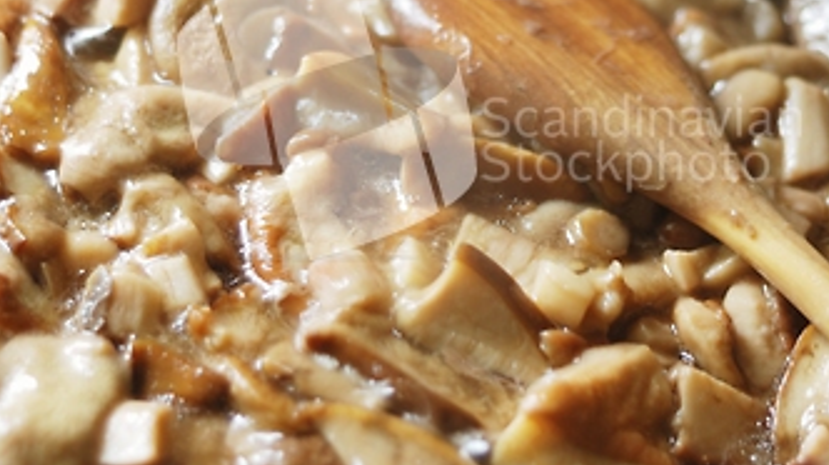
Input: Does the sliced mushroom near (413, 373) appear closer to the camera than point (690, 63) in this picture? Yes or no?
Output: Yes.
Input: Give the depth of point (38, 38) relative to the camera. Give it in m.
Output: 0.270 metres.
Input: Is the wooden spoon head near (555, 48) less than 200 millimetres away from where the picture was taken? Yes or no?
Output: No.
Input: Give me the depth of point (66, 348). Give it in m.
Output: 0.238 metres.
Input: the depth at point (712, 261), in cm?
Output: 26.8 centimetres.
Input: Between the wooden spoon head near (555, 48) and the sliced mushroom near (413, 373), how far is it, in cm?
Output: 7.1 centimetres.
